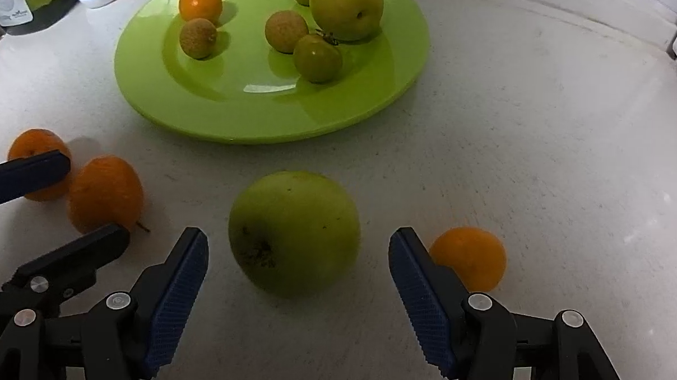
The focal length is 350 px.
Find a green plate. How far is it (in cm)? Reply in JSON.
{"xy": [247, 94], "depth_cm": 20.3}
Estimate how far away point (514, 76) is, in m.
0.218
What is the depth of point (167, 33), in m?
0.239
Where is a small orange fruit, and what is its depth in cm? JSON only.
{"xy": [104, 192], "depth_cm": 13.2}
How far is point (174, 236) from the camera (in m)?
0.155
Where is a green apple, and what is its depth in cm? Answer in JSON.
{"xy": [294, 233], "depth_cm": 11.1}
